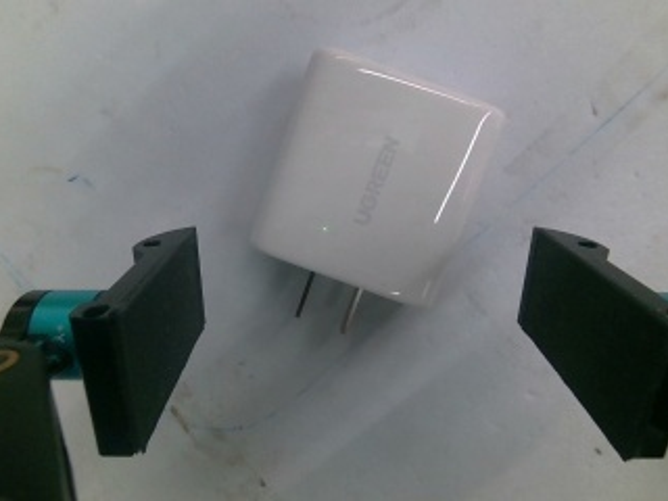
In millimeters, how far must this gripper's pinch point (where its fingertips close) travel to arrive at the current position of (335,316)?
22

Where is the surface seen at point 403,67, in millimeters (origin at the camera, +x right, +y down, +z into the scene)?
(19, -49, 122)

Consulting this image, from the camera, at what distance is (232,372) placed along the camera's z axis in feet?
0.44

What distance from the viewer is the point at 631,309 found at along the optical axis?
0.242 ft

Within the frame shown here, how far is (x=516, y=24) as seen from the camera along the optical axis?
0.12m

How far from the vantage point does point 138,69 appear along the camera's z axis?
0.12m

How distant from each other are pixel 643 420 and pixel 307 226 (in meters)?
0.07

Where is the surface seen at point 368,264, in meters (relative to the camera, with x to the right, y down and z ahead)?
(0.008, 0.003, 0.104)

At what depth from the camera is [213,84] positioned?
0.403ft

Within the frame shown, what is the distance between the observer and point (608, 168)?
126 millimetres

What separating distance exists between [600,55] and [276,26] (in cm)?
8.7

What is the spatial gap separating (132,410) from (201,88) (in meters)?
0.09

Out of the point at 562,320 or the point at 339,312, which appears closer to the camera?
the point at 562,320

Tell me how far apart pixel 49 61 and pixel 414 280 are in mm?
115

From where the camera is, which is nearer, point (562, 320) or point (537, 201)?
point (562, 320)

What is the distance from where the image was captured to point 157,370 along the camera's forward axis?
80 mm

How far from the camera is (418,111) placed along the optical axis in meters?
0.10

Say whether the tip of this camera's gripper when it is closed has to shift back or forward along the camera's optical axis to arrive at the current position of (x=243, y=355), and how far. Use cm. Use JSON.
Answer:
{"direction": "forward", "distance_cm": 2.0}

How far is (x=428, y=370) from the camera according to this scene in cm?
13.4

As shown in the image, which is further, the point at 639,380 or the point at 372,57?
the point at 372,57

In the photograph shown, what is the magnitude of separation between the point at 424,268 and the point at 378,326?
0.03 m

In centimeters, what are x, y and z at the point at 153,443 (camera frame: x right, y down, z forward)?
(-5.6, 6.0, 13.8)

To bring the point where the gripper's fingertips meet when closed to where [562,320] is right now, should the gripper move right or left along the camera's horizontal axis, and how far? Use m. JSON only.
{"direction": "right", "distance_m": 0.039}

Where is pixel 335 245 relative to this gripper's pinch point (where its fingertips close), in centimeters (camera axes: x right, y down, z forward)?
(-0.6, -0.9, -1.1)

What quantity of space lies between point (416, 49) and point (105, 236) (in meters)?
0.10
